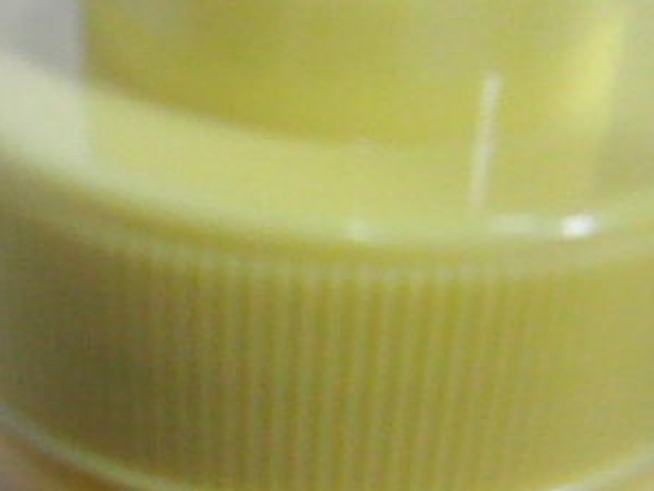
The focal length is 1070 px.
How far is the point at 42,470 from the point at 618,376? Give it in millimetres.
36
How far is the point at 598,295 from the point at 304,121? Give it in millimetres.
20
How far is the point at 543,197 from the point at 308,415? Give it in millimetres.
20
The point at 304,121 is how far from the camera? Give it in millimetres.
63
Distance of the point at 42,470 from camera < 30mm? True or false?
false
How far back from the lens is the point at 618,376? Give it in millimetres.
66
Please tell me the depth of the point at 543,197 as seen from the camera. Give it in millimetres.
65
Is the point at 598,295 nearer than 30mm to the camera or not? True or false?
false
